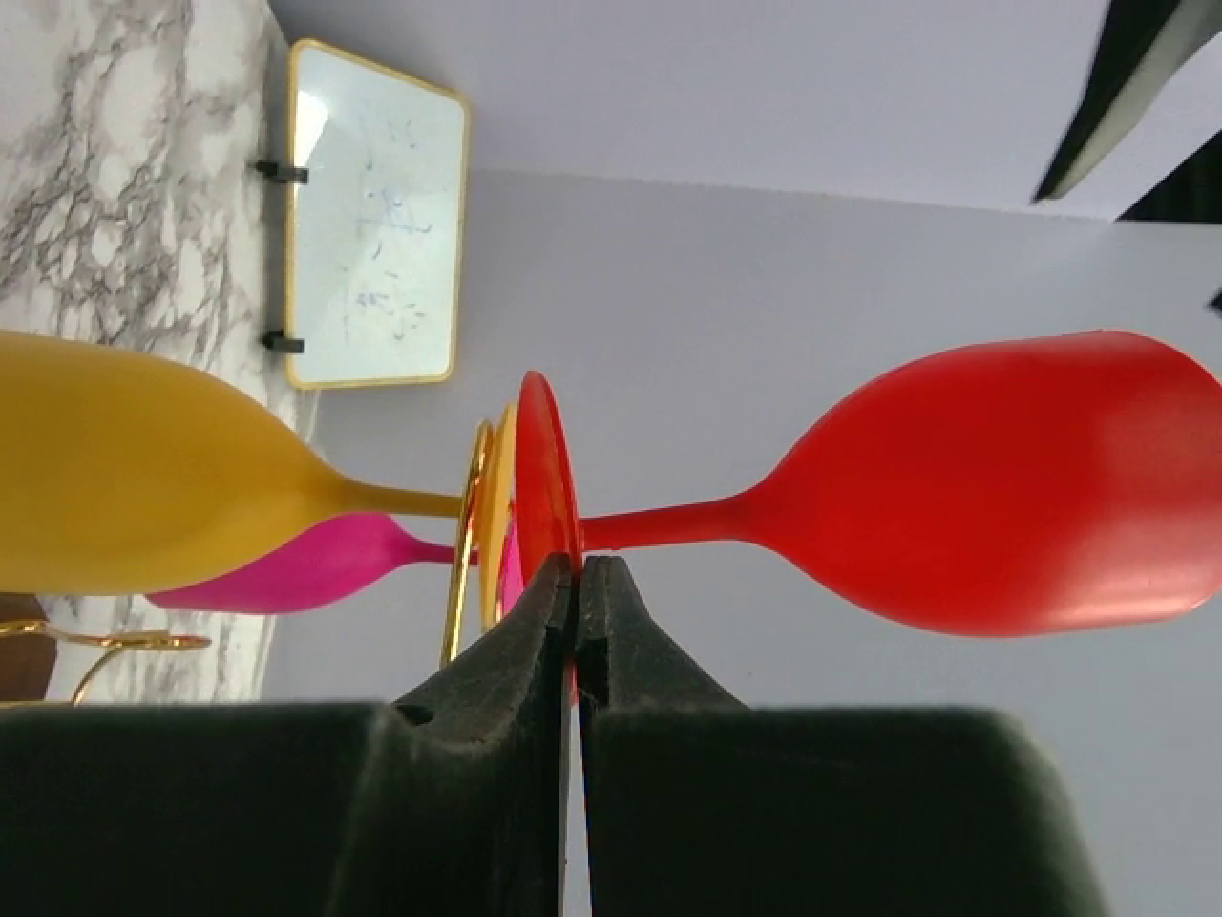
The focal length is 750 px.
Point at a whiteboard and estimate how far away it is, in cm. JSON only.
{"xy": [379, 134], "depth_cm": 70.7}
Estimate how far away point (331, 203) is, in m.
0.679
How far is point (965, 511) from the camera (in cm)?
16.9
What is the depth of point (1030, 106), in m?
0.741
